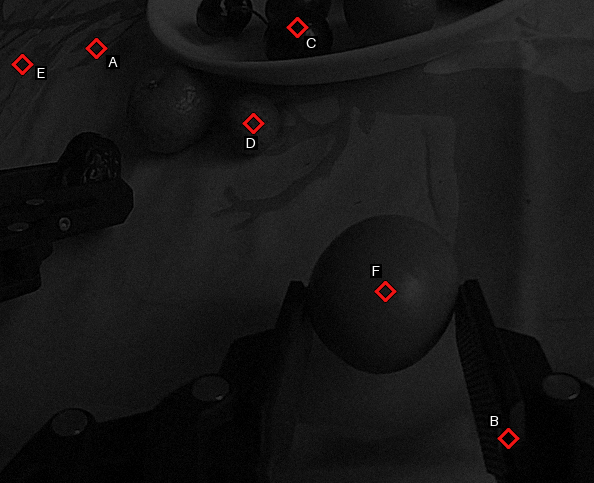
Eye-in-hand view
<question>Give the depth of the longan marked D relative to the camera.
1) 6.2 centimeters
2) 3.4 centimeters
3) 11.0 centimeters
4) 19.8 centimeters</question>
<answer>4</answer>
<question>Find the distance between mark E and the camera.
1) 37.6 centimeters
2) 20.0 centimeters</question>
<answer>1</answer>
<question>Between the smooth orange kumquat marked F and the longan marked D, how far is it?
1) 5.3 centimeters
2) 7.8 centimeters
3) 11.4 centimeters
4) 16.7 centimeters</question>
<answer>3</answer>
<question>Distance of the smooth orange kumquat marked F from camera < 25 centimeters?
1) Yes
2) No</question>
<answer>1</answer>
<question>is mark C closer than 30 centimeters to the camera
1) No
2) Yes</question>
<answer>2</answer>
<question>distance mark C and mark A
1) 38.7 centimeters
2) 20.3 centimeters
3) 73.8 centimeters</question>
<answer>2</answer>
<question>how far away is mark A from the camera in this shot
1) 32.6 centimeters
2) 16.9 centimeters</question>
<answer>1</answer>
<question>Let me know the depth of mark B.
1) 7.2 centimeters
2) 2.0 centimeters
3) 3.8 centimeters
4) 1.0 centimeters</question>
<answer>1</answer>
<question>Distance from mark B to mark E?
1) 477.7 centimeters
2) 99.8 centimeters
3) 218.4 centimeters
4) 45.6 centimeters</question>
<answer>4</answer>
